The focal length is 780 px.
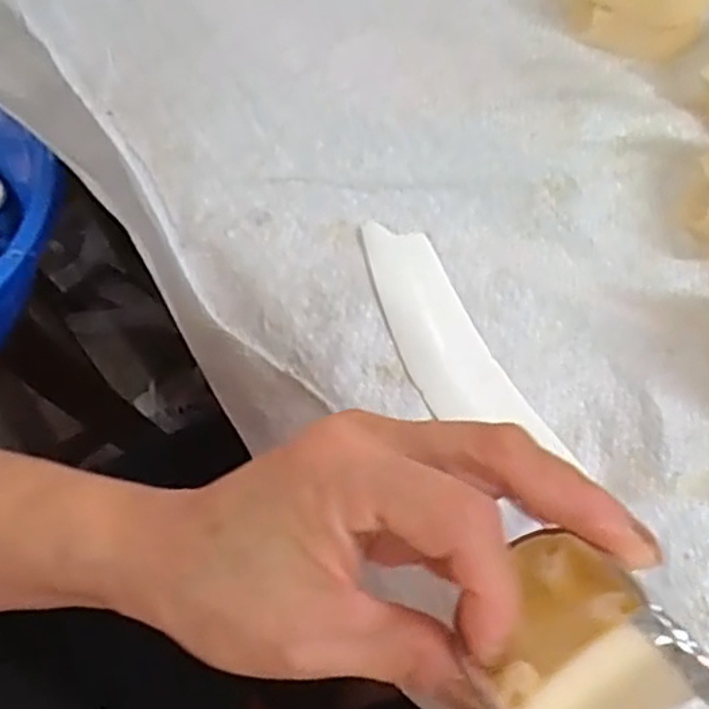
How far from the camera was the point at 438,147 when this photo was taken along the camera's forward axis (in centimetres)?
36.1

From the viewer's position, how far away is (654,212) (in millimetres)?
351

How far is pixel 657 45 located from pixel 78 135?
285 mm

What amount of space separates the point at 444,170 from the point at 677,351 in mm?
129

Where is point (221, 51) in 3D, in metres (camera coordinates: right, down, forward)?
(-0.062, -0.141, 0.388)

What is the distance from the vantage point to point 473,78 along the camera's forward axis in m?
0.38

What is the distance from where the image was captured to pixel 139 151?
372 millimetres

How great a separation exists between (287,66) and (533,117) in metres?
0.12

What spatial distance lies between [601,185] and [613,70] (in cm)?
7.1

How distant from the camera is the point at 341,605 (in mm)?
198

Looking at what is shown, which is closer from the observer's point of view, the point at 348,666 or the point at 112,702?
the point at 348,666

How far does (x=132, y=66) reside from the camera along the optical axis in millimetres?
385

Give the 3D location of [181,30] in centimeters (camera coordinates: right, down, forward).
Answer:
(-8.1, -15.1, 39.1)

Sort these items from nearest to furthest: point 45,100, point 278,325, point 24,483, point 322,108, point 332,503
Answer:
point 332,503 < point 24,483 < point 278,325 < point 322,108 < point 45,100

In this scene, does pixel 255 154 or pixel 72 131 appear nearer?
pixel 255 154

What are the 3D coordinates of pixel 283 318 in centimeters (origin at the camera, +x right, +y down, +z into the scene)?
(-2.9, -1.4, 33.4)

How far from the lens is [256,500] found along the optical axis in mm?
197

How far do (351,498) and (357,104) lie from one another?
0.23m

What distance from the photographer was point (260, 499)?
7.73 inches

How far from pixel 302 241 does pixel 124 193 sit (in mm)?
118

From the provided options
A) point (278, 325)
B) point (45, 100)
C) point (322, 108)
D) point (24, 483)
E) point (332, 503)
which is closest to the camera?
point (332, 503)

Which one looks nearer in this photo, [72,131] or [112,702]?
[112,702]

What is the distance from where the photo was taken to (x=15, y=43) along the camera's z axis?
399 mm
